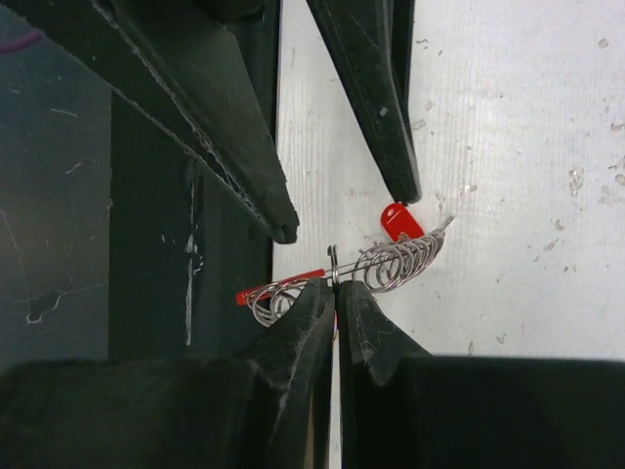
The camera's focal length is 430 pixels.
Query: Compared to the point at (367, 336), how much farther from the lens is the point at (64, 252) in cm? A rough figure will do.
Result: 28 centimetres
Query: Work out how far the point at (211, 225) is from the point at (617, 227). I need it in cm. A rough figure will do.
Result: 31 centimetres
Query: Camera distance of the point at (211, 225) in cm? A rough figure will do.
Result: 35 centimetres
Query: Which sits further from the lens, the point at (509, 33) or the point at (175, 335)?
Result: The point at (175, 335)
